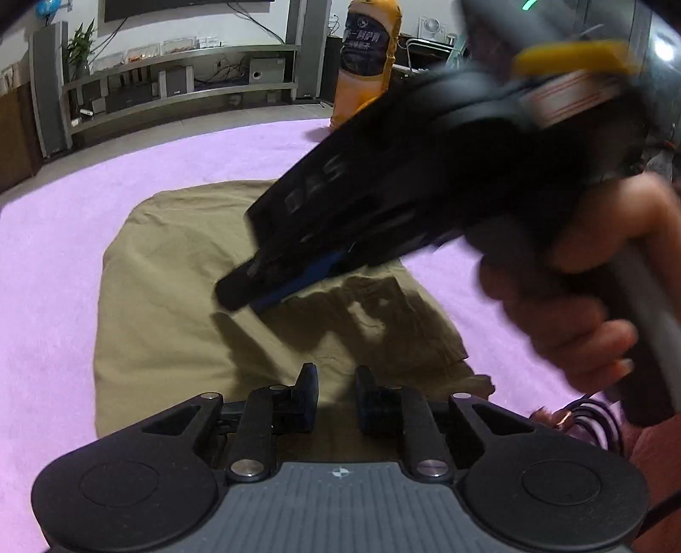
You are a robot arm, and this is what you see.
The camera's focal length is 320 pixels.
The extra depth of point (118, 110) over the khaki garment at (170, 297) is 118.4 cm.
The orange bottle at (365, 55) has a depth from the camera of 36.8 cm.
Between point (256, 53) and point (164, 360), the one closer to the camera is point (164, 360).
